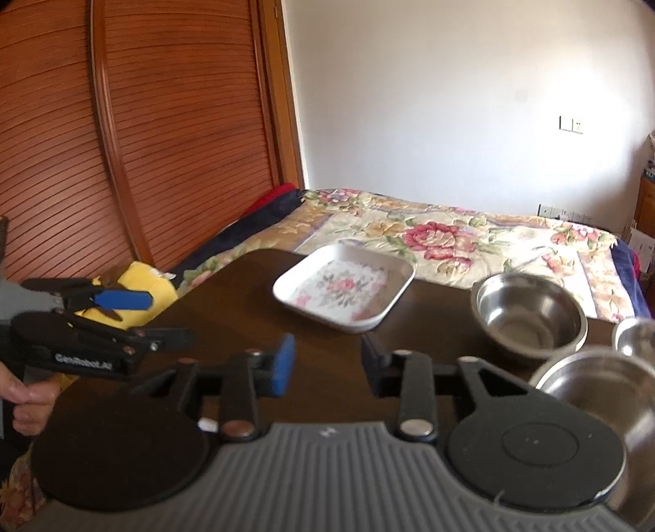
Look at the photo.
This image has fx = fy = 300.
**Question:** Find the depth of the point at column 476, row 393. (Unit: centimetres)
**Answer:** 6.7 cm.

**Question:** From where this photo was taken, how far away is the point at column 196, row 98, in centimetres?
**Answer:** 81.0 cm.

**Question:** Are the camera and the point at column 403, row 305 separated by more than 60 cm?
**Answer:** Nope.

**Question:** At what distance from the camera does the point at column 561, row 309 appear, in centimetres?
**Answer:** 25.3 cm.

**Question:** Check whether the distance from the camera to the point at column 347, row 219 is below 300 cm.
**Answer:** Yep.

